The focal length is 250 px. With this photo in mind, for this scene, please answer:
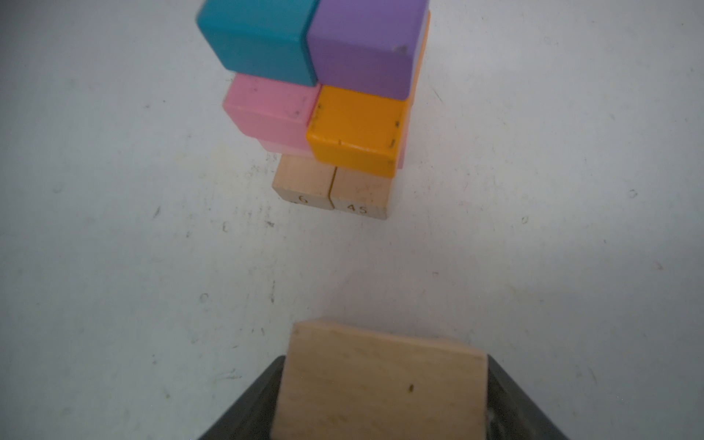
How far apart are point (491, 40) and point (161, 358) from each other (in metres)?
0.216

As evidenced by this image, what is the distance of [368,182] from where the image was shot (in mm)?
101

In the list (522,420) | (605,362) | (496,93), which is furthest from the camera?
(496,93)

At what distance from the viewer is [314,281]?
0.346 feet

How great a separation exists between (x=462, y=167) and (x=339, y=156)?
2.56 inches

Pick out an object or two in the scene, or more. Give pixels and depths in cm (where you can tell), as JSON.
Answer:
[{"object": "tan block", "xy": [384, 369]}, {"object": "tower", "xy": [343, 160], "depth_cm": 8.4}]

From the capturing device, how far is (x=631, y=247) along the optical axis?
0.344 ft

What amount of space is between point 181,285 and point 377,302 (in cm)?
8.6

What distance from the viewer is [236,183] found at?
0.119 meters

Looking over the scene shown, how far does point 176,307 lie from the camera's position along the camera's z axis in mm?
105

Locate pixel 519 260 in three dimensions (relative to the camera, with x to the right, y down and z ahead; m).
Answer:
(0.066, 0.013, 0.105)

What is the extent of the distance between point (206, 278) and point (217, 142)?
0.065 m

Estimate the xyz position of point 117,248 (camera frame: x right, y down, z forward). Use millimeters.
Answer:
(-115, 9, 112)

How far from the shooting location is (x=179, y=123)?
129 millimetres

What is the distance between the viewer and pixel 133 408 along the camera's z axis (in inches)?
3.76

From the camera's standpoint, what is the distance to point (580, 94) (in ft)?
0.411

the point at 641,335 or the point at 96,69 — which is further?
the point at 96,69
